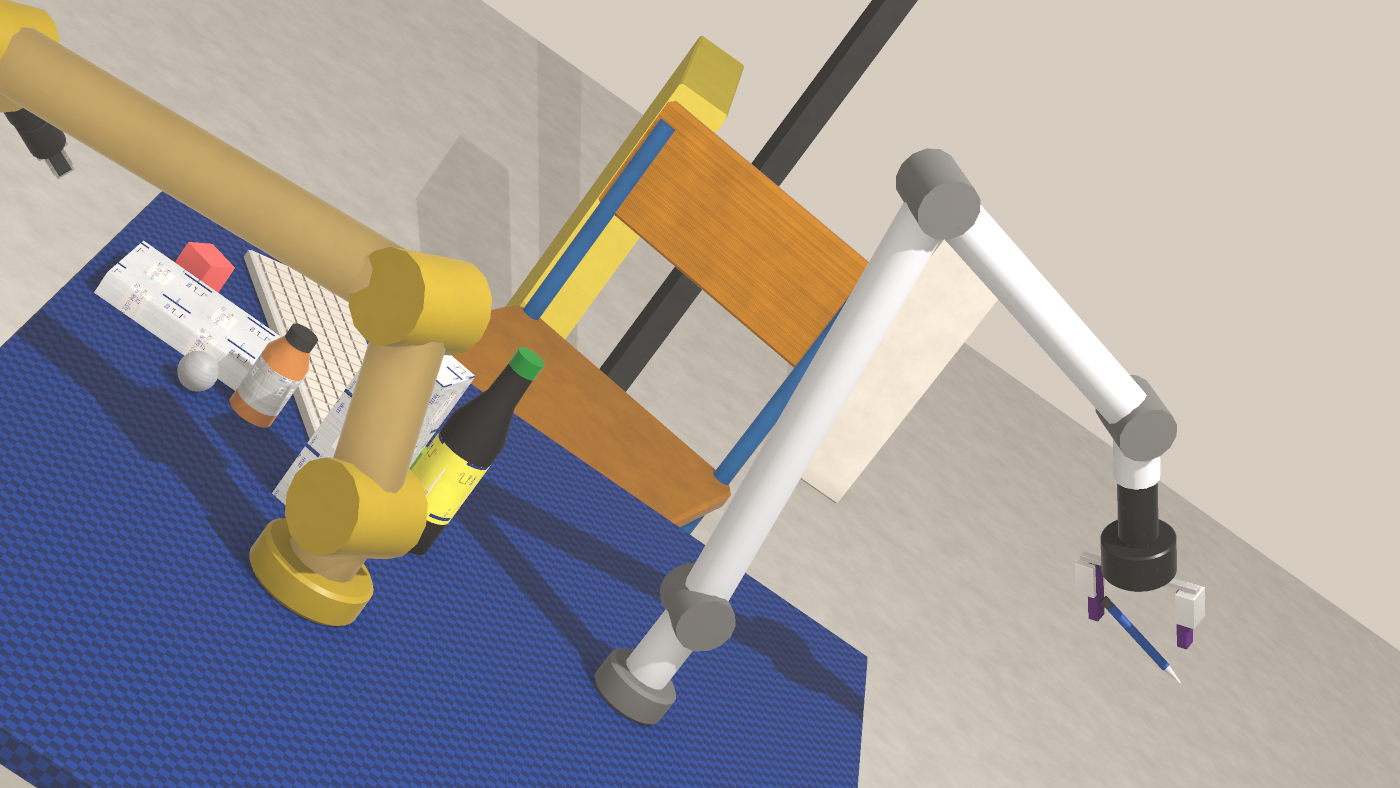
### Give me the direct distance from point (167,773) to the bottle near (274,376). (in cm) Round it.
65

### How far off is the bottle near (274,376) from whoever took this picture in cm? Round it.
279

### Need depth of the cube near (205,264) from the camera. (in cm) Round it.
296

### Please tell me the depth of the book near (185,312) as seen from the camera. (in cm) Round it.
286

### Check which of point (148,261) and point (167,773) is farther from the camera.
point (148,261)

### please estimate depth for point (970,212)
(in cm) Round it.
258

